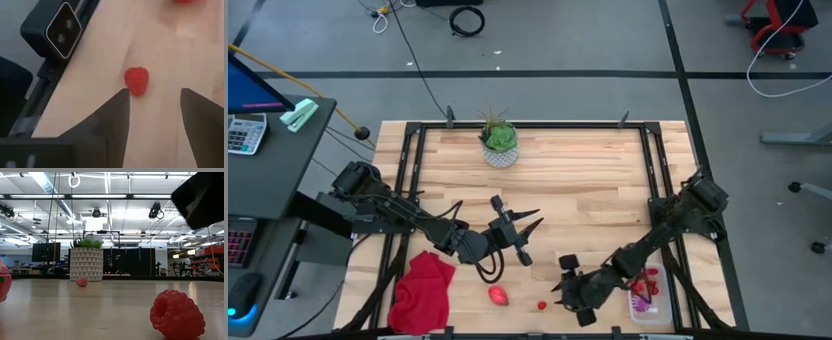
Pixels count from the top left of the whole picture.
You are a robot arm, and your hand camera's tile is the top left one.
end effector tip to the berry at (136, 80) distance = 68mm
